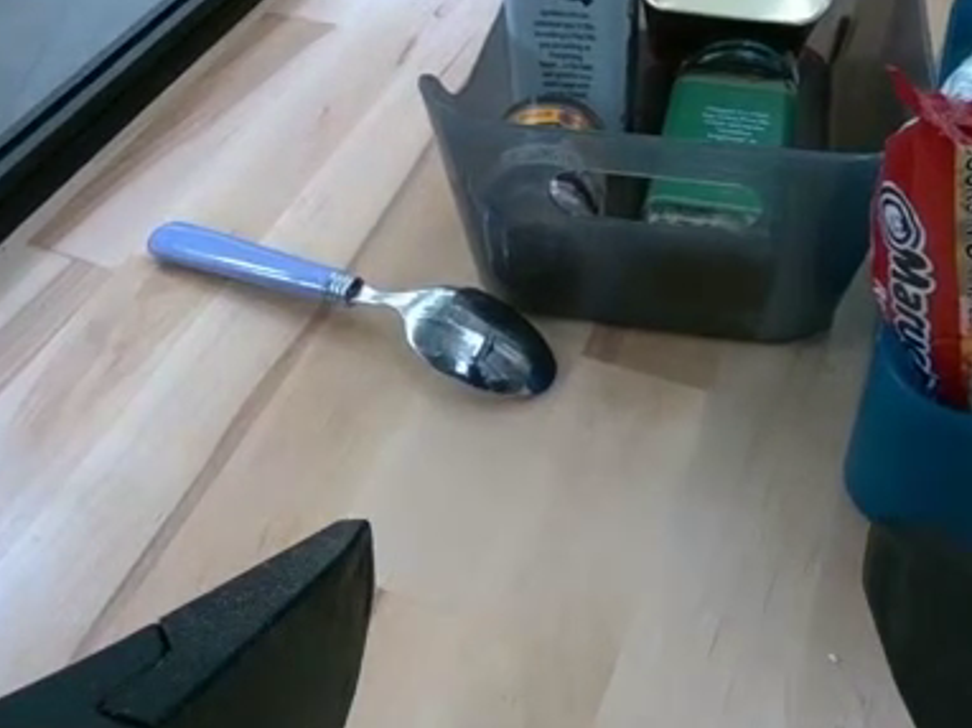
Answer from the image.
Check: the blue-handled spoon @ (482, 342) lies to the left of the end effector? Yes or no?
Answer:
yes
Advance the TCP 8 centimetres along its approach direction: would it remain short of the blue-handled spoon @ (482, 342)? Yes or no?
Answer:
yes
